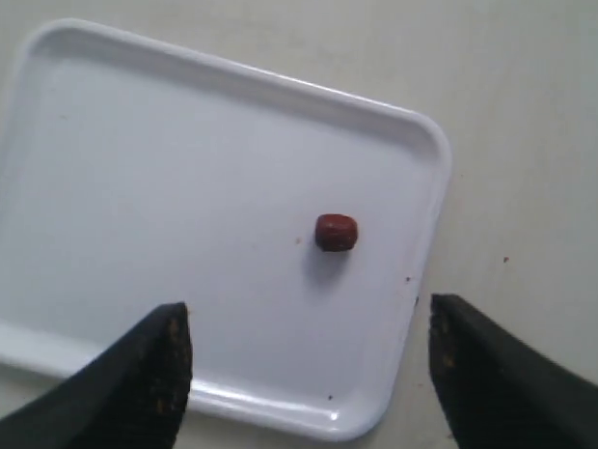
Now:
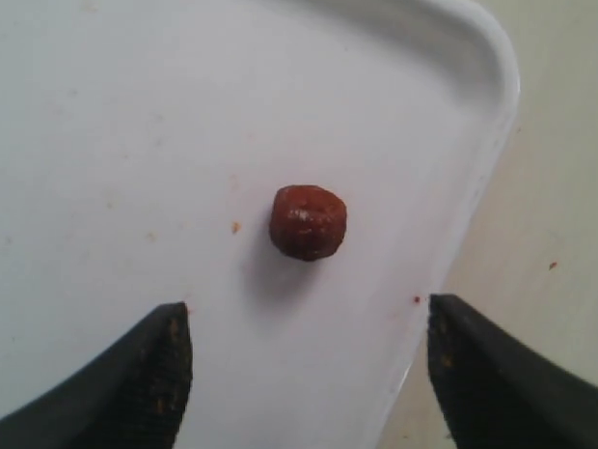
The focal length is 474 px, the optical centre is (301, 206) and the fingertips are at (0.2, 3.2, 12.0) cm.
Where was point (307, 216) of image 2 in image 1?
[332, 225]
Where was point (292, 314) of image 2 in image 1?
[332, 291]
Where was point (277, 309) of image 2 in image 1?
[323, 288]
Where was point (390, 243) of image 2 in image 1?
[388, 246]
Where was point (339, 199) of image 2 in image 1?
[352, 219]
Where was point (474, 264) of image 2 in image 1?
[445, 258]
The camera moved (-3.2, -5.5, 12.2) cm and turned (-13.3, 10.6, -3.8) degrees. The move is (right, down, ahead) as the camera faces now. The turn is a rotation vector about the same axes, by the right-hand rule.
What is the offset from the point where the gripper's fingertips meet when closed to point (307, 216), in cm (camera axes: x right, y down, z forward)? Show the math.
Same point in image 1: (332, 225)
Lens distortion: small
Corrected for the turn = (332, 225) rotated by (13.3, -10.6, 3.8) degrees = (246, 112)
Parallax in y = 112 - 216 = -104 px
Pixels from centre = 112 - 206 = -94 px
Depth = (focal length * move down - pixels from centre * move ahead) / parallax = (474 * (-5.5) - (-94) * 12.2) / (-104) = (-2607 - (-1146.8)) / (-104) = -1460.2 / (-104) = 14.0 cm
Right of the camera = (x - centre x) * depth / focal length = (307 - 301) * 14.0 / 474 = 0.2 cm
Down from the camera = (y - centre y) * depth / focal length = (216 - 206) * 14.0 / 474 = 0.3 cm
From the fingertips = (right, down, depth) - fingertips = (0.2, 0.3, 14.0) - (0.2, 3.2, 12.0) = (0.0, -2.9, 2.0) cm
If I closed now, would that point be between the fingertips? no
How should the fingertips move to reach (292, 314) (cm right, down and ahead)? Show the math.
Same point in image 1: (332, 291)
Lens distortion: small
Corrected for the turn = (332, 291) rotated by (13.3, -10.6, 3.8) degrees = (242, 179)
Parallax in y = 179 - 314 = -135 px
Pixels from centre = 179 - 206 = -27 px
Depth = (focal length * move down - pixels from centre * move ahead) / parallax = (474 * (-5.5) - (-27) * 12.2) / (-135) = (-2607 - (-329.4)) / (-135) = -2277.6 / (-135) = 16.9 cm
Right of the camera = (x - centre x) * depth / focal length = (292 - 301) * 16.9 / 474 = -0.3 cm
Down from the camera = (y - centre y) * depth / focal length = (314 - 206) * 16.9 / 474 = 3.9 cm
From the fingertips = (right, down, depth) - fingertips = (-0.3, 3.9, 16.9) - (0.2, 3.2, 12.0) = (-0.5, 0.7, 4.9) cm
If I closed now, would that point be between the fingertips? no
